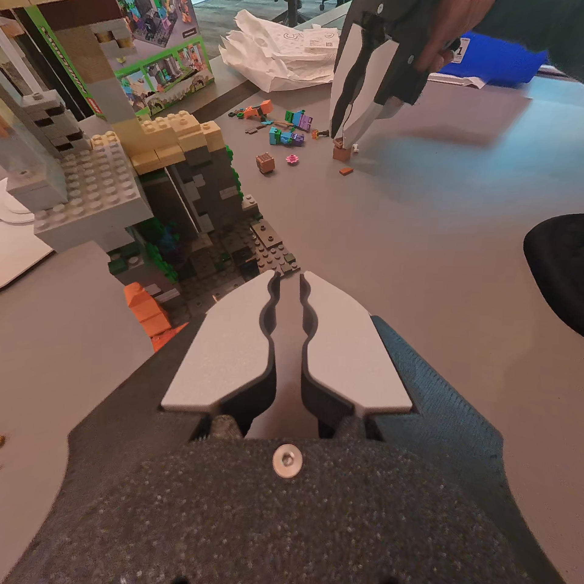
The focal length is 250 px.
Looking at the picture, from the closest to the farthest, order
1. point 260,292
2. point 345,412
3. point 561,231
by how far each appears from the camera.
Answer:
point 345,412
point 260,292
point 561,231

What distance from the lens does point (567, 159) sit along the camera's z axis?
0.28m

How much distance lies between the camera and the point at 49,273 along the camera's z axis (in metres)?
0.22

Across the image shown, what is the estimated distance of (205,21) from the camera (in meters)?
3.34

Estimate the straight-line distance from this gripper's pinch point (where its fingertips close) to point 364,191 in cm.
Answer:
17.9

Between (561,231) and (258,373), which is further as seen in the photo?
(561,231)

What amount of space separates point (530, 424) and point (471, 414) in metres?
0.14

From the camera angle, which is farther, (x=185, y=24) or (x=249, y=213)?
(x=185, y=24)

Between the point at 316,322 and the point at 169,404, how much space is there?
5.2 centimetres

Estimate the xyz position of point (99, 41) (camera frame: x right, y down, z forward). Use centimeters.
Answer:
(-9.6, -12.5, 12.2)

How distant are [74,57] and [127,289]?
124 mm

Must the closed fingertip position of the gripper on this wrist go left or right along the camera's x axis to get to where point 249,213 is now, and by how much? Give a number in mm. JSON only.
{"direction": "left", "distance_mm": 41}

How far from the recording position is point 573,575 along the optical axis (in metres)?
0.11

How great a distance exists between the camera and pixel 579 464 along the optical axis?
13.5cm

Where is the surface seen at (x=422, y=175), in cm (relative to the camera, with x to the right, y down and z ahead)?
(14.8, -13.1, 27.7)

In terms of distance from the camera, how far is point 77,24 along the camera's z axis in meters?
0.11

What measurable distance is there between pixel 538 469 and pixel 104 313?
307mm

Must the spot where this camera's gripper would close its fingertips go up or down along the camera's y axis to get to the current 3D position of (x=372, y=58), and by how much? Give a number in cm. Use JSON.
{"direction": "up", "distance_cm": 20.4}

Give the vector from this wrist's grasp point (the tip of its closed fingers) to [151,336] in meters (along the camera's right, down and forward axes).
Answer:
(-0.101, 0.042, 0.035)

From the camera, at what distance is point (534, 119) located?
331 mm

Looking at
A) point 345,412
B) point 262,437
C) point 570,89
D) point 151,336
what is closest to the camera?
point 345,412

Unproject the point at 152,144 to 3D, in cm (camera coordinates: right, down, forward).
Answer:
(-9.2, -9.7, 16.1)

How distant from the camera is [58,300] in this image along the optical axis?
0.683ft

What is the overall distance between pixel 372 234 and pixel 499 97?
0.36 metres

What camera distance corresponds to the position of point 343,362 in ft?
0.25

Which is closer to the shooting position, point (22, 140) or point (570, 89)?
point (22, 140)

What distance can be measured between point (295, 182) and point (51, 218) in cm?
22.1
